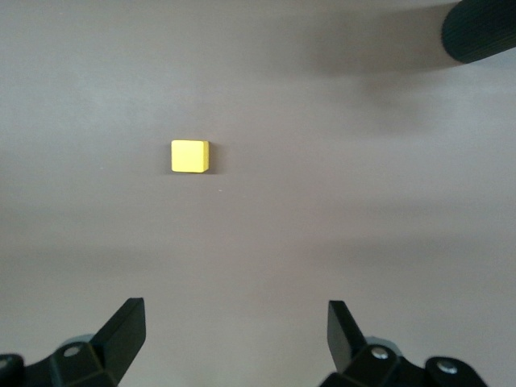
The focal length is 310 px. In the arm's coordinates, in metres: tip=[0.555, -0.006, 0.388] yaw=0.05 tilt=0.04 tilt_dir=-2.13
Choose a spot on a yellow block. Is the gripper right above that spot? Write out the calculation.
Yellow block: at (190, 153)
Where the gripper would land: (257, 195)
Offset right in the picture ≈ -0.101 m
Offset up in the picture ≈ 0.075 m
Picture right, in the arm's axes = (cos(yaw), sin(yaw)) = (cos(0.05), sin(0.05)) = (0.999, 0.050)
Picture up, in the arm's axes = (-sin(yaw), cos(yaw)) = (-0.050, 0.999)
Move = offset right · picture right + offset up · picture up = -0.101 · (0.999, 0.050) + 0.075 · (-0.050, 0.999) = (-0.105, 0.070) m
Goal = tip + move = (0.555, -0.006) + (-0.105, 0.070) = (0.450, 0.064) m
Distance to move = √((-0.105)² + 0.070²) = 0.126 m
Lined up (within 0.02 m)? 0.126 ≥ 0.02, so no
